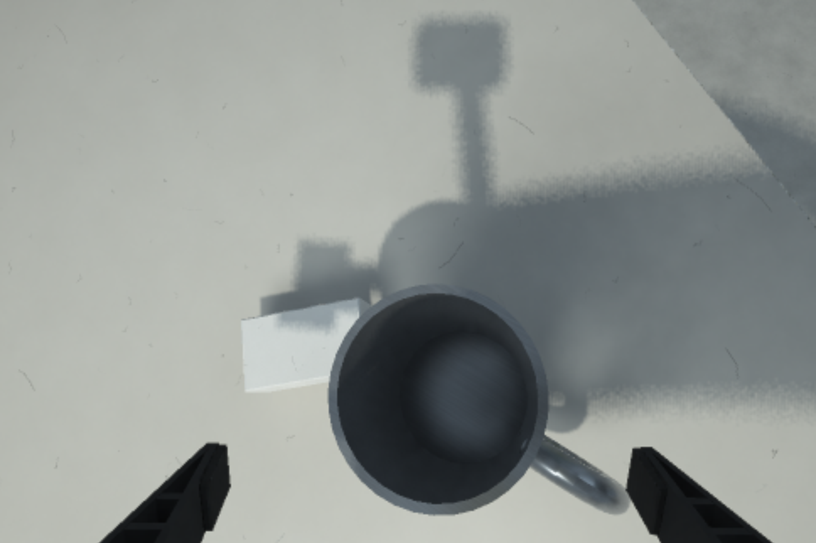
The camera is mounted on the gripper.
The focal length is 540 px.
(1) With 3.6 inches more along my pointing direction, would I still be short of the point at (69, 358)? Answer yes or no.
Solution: Yes.
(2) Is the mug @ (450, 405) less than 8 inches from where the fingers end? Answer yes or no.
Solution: Yes.
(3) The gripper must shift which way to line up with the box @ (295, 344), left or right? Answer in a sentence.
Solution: To line up with the box @ (295, 344), the gripper must shift left.
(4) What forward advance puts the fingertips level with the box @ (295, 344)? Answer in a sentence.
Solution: Ignoring sideways offset, the box @ (295, 344) is ahead of the fingertips along the gripper's axis by 4.6 inches.
